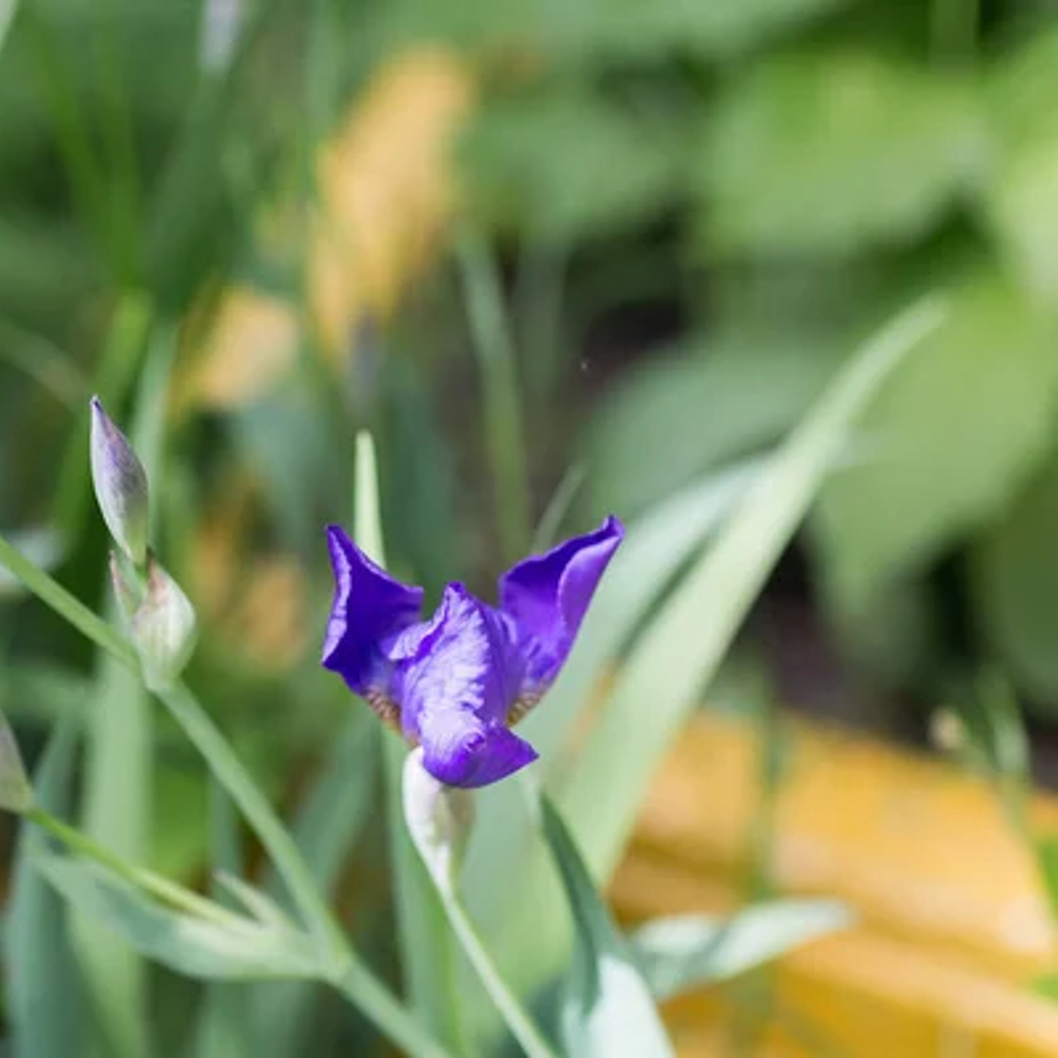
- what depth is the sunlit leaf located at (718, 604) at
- Maybe 28.0 inches.
